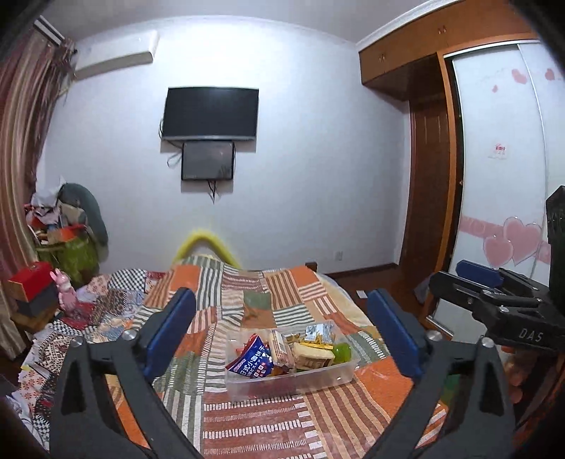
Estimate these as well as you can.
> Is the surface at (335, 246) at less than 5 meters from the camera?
yes
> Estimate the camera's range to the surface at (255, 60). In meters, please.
1.44 meters
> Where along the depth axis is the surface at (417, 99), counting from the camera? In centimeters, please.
177 centimeters
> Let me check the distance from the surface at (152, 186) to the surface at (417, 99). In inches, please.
109 inches
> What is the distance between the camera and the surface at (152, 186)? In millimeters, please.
1442 millimeters
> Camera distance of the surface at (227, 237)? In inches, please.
68 inches
